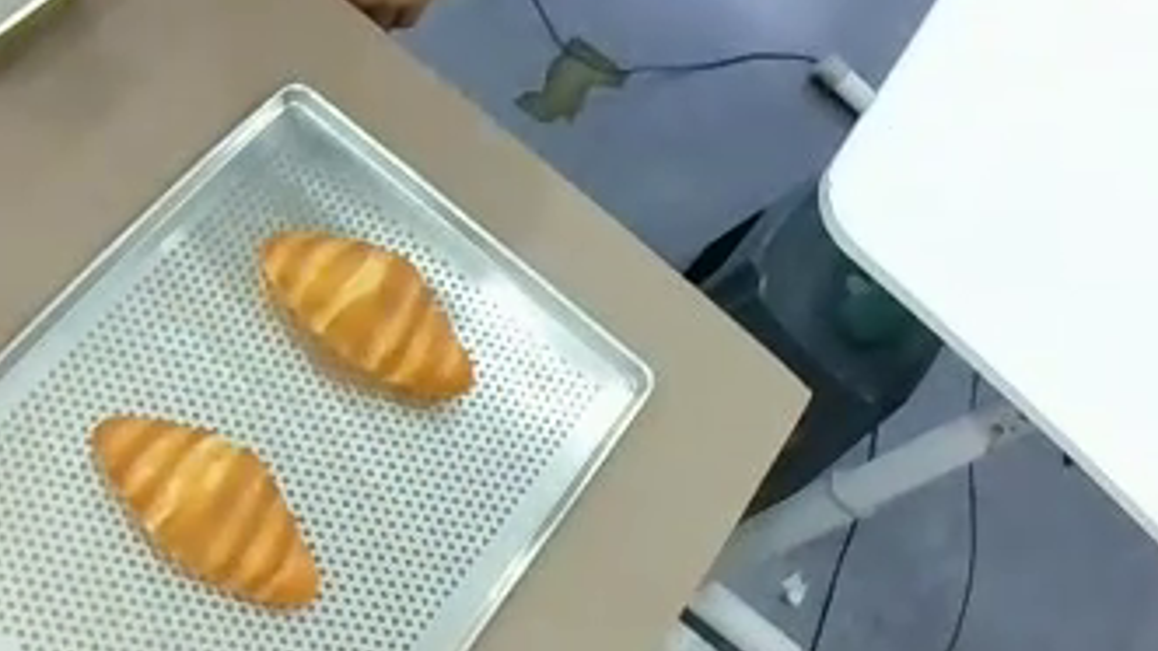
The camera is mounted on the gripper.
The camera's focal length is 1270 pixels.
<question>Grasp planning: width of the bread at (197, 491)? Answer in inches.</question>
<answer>About 3 in across.</answer>
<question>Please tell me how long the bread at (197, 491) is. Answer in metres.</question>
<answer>I'd put the bread at (197, 491) at 0.13 m.</answer>
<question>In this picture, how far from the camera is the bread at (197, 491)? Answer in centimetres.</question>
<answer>The depth is 65 cm.</answer>
